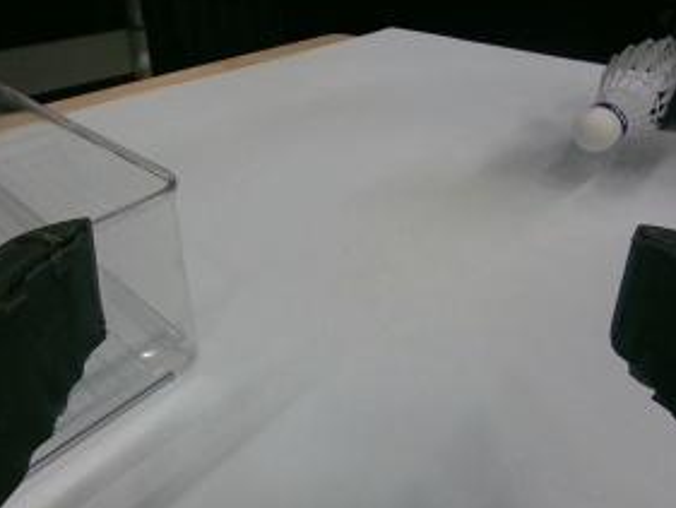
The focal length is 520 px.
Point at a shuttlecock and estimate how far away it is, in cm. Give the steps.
Pixel: (641, 87)
Endpoints: (602, 75), (665, 110)
Apparent size = √((665 - 602)² + (110 - 75)²) = 72 px
Physical size ≈ 4.2 cm
Depth = focal length × physical size / apparent size = 520 × 4.2 / 72 = 30.3 cm
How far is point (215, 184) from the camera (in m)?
0.333
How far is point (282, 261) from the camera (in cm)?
26.6
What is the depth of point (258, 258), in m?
0.267
